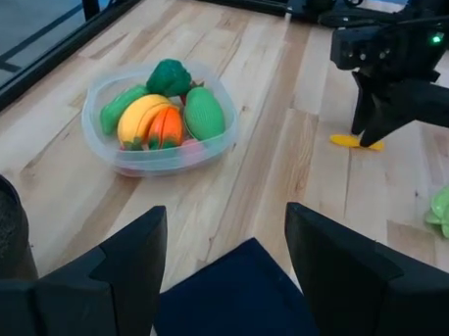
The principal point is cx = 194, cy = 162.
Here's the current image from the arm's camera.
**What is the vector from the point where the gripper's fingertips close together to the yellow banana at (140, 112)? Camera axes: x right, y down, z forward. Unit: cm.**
(-7.4, -7.9, 26.5)

